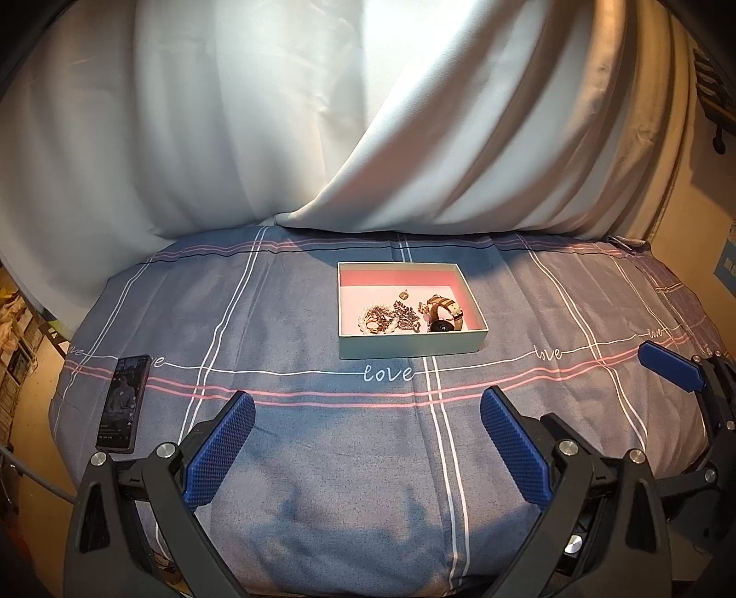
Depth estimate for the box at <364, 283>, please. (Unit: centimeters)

I'd say 47.1 centimeters.

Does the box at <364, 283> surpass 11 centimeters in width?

Yes.

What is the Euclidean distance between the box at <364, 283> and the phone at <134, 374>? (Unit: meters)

Estimated: 0.406 meters.

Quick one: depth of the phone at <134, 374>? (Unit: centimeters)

It's roughly 30.6 centimeters from the lens.

